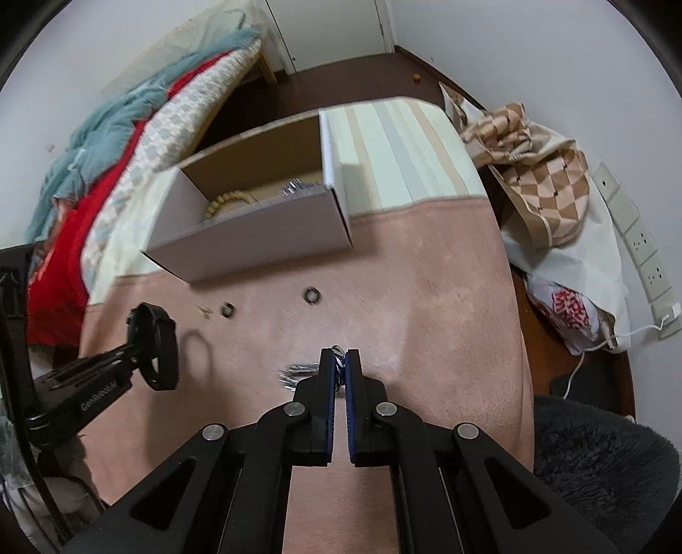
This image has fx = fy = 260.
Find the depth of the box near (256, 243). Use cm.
20.2 centimetres
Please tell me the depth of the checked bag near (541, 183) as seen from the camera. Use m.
0.459 metres
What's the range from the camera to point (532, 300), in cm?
51.7 centimetres
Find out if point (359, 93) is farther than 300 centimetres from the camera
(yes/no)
no
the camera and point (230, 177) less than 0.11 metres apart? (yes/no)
no
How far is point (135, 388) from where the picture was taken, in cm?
21.1 centimetres
